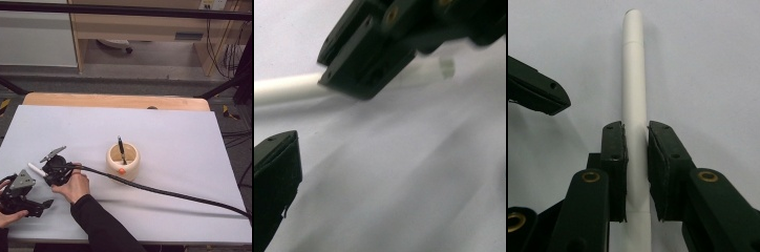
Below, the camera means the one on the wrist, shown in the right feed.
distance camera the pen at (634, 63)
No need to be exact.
About 11 cm.
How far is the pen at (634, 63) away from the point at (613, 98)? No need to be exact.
It's about 4 cm.
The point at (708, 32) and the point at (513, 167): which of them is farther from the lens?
The more distant is the point at (708, 32).
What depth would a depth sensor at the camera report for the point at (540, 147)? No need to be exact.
Depth: 13 cm.
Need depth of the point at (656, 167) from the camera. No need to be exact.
Depth: 8 cm.
